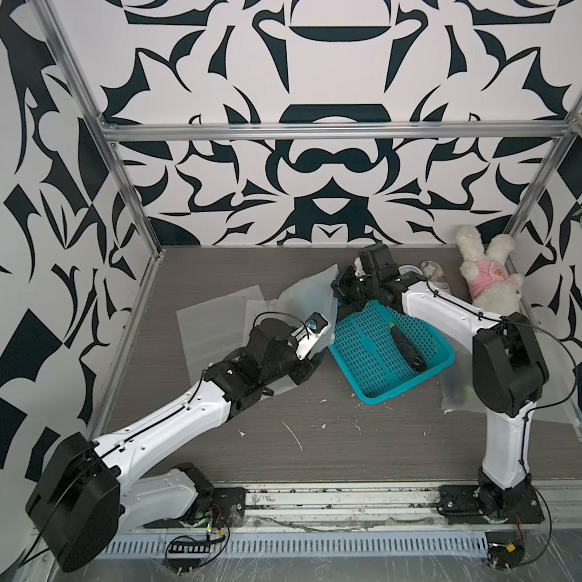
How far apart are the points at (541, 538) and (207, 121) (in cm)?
118.0
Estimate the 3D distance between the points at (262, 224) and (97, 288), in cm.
50.3
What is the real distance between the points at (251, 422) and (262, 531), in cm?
22.0
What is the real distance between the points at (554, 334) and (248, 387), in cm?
87.1
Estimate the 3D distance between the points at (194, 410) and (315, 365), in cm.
25.5
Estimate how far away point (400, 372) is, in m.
0.94
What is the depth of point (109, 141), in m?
0.94
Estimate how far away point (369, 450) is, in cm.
82.8
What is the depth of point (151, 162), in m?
1.01
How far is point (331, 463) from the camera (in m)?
0.81
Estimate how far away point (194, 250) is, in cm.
122.3
